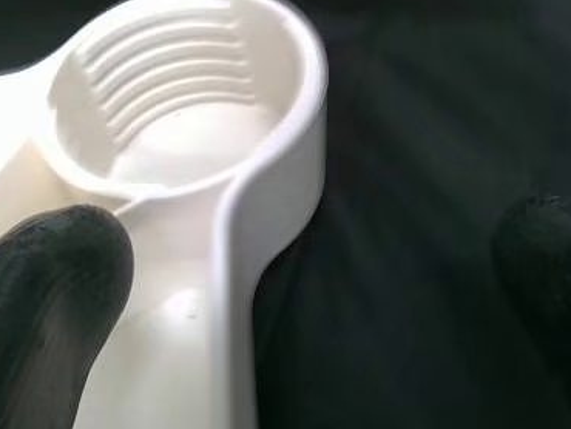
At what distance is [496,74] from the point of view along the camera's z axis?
0.172 metres

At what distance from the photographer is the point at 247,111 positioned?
0.518 feet

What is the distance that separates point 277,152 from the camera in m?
0.135

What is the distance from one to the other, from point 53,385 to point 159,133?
0.097m

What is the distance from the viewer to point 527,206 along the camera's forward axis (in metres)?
0.099

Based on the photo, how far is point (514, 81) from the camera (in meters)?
0.170

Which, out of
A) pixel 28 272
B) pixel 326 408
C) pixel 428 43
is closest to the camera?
pixel 28 272

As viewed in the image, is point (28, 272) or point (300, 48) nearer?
point (28, 272)

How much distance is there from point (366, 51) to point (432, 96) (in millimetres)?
25

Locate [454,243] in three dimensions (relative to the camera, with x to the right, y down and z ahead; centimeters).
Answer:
(3.7, 0.6, 14.4)

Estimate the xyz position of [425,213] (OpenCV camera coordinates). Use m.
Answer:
(0.032, 0.000, 0.149)

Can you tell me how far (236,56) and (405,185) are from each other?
2.07 inches

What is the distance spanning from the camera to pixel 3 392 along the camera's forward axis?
0.203 ft

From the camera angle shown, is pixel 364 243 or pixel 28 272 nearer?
pixel 28 272

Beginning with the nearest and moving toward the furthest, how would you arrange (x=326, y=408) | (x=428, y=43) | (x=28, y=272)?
(x=28, y=272)
(x=326, y=408)
(x=428, y=43)

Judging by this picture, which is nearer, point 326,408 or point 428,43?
point 326,408

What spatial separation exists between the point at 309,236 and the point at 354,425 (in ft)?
0.145

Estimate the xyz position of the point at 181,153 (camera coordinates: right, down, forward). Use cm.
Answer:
(-2.6, -1.5, 15.5)

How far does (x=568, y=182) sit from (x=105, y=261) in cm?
11.1

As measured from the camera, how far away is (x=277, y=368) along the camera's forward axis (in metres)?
0.130

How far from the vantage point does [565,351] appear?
0.285ft

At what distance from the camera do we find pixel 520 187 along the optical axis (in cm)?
15.1
